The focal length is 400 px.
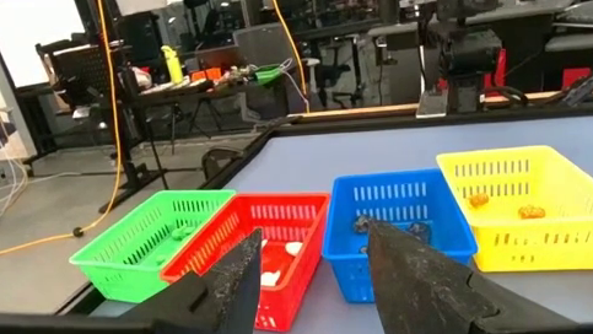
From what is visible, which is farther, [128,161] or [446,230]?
[128,161]

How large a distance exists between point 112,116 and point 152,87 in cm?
32.9

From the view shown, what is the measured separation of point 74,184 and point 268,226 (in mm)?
3413

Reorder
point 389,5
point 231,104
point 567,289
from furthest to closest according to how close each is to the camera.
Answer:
point 231,104 → point 389,5 → point 567,289

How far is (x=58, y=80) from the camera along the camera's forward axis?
2.170m

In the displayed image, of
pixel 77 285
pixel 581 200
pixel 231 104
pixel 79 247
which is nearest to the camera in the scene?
pixel 581 200

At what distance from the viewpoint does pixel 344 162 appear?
624 millimetres

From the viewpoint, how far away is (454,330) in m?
0.065

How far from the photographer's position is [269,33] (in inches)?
98.15

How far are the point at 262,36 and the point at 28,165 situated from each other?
2.997 metres

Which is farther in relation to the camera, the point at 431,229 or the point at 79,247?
the point at 79,247

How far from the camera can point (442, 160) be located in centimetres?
44.5

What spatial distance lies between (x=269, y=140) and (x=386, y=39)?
54.9 cm

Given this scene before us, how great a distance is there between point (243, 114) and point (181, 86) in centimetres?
98.1

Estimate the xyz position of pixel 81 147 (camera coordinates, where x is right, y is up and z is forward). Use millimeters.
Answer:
(-2300, 204, 4109)

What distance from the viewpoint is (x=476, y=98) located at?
68.7cm

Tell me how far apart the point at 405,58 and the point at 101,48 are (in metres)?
1.620

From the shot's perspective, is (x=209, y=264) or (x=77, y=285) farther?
(x=77, y=285)

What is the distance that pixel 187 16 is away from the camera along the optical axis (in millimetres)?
3496

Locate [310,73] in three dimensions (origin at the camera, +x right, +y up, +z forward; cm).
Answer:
(9.6, 70.5, 301.2)

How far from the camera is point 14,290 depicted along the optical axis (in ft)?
6.246

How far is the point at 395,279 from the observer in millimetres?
87

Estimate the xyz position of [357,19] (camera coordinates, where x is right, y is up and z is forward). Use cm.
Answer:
(50.5, 123.3, 336.0)
